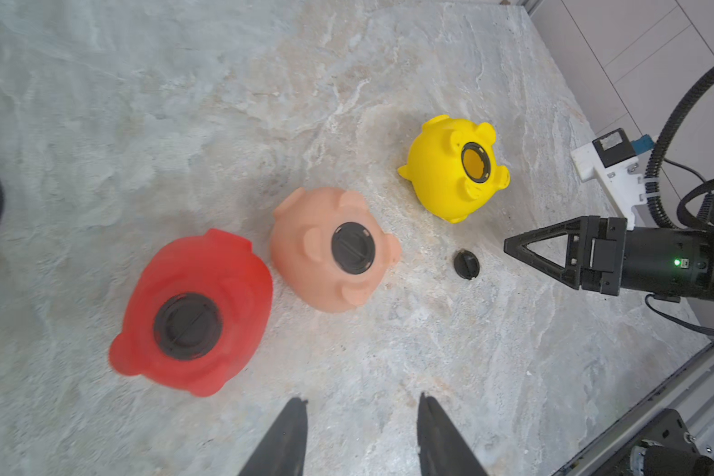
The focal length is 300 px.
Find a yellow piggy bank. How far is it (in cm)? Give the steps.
Position in the image: (454, 171)
Endpoints: (425, 123), (485, 202)
Size in the image = √((485 - 425)² + (202 - 123)²) = 99 px
Actual size ≈ 11.5 cm
Depth = focal length · actual size / size in the image = 300 · 11.5 / 99 = 34.8 cm
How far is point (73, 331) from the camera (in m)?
0.263
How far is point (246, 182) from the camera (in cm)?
35.1
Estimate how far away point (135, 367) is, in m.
0.205
